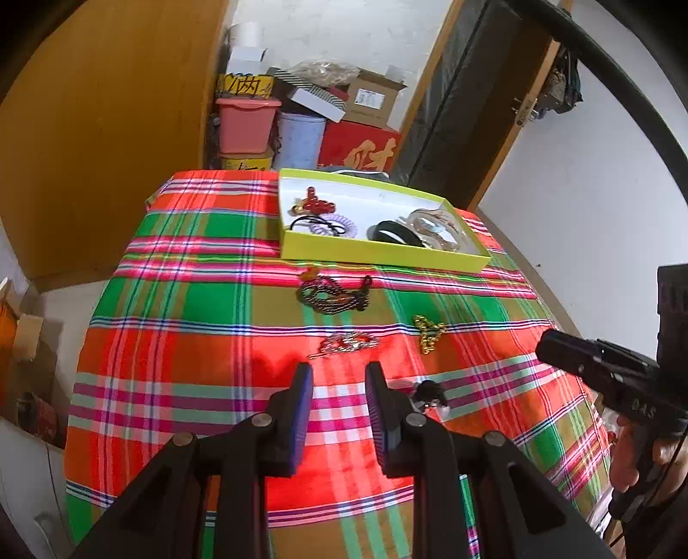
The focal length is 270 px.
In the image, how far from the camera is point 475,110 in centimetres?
142.5

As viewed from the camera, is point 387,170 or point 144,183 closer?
point 144,183

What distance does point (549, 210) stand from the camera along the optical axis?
132.2 cm

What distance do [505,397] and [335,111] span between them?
40.21 inches

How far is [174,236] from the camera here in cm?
23.4

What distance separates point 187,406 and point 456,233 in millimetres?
344

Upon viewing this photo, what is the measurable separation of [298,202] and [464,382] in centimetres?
28.6

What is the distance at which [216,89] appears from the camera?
60.1 centimetres

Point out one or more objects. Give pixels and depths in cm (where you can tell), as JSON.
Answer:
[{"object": "silver-red chain", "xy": [348, 342]}, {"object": "black band", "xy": [396, 232]}, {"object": "dark bead bracelet", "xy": [333, 295]}, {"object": "door", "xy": [465, 121], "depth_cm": 149.7}, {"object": "yellow-green box", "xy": [379, 254], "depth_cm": 27.3}, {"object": "gold chain", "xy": [428, 331]}]

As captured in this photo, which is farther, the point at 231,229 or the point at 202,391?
the point at 231,229

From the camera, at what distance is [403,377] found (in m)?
0.20

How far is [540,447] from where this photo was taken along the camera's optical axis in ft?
0.60

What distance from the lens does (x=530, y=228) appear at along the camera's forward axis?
1.50 m

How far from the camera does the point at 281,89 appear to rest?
2.322ft

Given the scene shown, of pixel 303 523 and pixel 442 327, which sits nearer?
pixel 303 523

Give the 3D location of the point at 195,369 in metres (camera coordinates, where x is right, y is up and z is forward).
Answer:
(-0.101, -0.048, 0.159)

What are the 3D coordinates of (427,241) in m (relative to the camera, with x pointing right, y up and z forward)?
(0.117, 0.080, 0.342)

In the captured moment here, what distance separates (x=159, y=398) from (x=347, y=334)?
0.15 metres
